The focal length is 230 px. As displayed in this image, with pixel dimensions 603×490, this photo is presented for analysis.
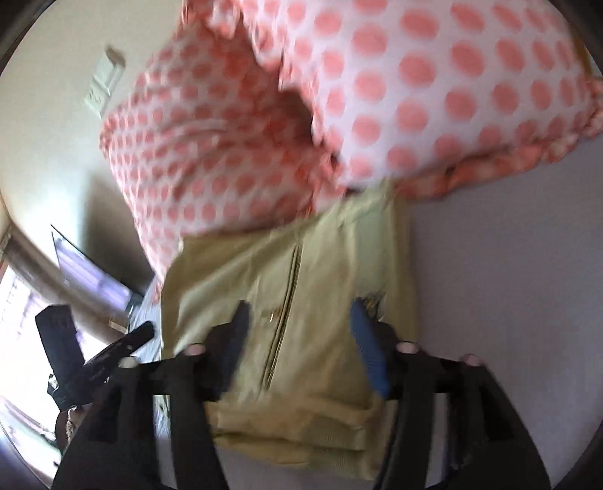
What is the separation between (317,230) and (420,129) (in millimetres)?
130

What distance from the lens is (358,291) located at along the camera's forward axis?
0.158m

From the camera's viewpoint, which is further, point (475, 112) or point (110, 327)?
point (110, 327)

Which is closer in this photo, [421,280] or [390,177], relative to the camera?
[421,280]

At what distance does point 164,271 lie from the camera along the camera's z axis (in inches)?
16.33

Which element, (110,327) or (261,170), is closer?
(261,170)

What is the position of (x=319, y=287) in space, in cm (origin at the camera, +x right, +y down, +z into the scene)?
(1.4, 3.3, 18.1)

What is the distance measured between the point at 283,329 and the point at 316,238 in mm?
86

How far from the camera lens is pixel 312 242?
8.35 inches

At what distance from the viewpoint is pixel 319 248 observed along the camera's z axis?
203 millimetres

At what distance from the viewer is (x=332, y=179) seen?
0.851 ft

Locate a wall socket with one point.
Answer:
(98, 89)

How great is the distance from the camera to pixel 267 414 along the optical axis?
0.129m

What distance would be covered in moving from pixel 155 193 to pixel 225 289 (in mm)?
248

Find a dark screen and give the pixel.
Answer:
(86, 264)

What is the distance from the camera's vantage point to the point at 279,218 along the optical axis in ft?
0.973

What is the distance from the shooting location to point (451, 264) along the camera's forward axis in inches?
5.56

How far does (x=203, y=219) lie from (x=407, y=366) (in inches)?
12.93

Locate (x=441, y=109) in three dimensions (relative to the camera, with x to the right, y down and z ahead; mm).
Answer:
(110, -107, 134)
